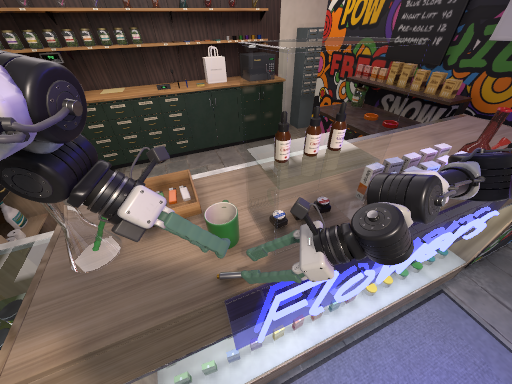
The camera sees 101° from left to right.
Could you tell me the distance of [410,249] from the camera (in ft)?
1.016

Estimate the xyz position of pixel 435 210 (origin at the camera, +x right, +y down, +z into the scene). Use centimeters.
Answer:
(27.4, 2.8, 32.2)

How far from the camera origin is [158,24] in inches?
101.16

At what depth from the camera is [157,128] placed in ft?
8.977

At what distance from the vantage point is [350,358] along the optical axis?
3.931 feet

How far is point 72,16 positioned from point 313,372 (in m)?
3.845

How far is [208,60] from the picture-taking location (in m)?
2.693

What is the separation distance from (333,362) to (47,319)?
1.347 metres

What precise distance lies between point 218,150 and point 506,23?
288.6cm

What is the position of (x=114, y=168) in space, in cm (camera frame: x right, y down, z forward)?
(-192.9, -32.0, 287.5)

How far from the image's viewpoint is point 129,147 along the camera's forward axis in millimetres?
2737

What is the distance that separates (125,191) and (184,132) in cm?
285.9

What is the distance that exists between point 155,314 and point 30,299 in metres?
0.278

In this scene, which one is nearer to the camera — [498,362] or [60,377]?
[60,377]

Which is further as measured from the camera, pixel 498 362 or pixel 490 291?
pixel 490 291

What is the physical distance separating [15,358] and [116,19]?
10.724 feet

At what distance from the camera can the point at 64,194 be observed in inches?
9.67

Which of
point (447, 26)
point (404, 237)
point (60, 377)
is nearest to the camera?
point (404, 237)

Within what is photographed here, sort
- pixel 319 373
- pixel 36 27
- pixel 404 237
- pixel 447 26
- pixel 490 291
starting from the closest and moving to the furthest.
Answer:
1. pixel 404 237
2. pixel 319 373
3. pixel 447 26
4. pixel 490 291
5. pixel 36 27

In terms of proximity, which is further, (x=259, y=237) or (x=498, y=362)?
(x=498, y=362)

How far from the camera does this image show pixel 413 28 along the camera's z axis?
1.540 metres

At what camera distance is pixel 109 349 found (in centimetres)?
38.6

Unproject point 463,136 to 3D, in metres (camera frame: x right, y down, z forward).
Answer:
(1.009, -0.270, 1.025)
